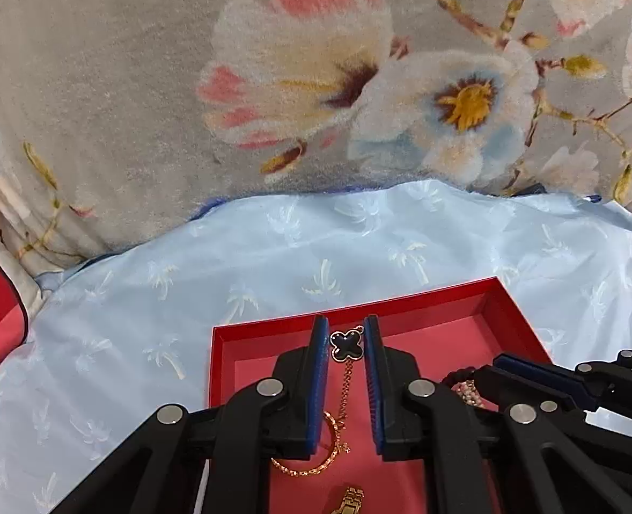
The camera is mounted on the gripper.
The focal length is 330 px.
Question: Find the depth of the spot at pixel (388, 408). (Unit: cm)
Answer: 7.4 centimetres.

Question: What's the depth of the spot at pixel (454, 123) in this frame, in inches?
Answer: 11.8 inches.

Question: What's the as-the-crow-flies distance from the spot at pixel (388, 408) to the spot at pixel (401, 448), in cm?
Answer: 1.1 centimetres.

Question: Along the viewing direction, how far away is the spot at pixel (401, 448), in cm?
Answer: 6.6 centimetres.

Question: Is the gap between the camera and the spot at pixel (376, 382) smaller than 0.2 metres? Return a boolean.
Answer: True

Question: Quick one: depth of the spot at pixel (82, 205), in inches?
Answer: 12.7 inches.

